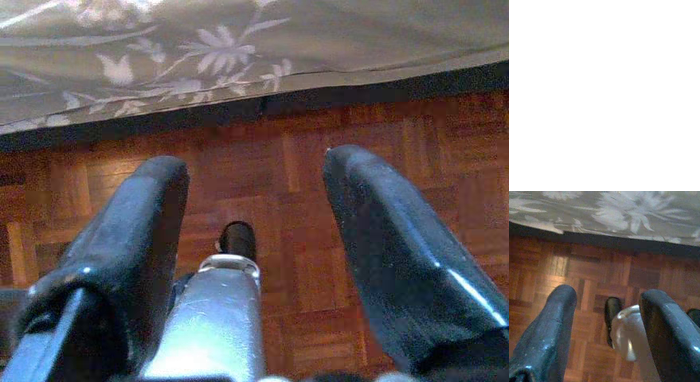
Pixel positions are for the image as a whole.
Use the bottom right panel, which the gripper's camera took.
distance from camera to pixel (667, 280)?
0.69 m
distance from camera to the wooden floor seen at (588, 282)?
0.69 m
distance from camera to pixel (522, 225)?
0.49 m
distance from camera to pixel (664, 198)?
0.30 m
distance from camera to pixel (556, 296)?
0.08 m
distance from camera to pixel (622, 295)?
0.69 m
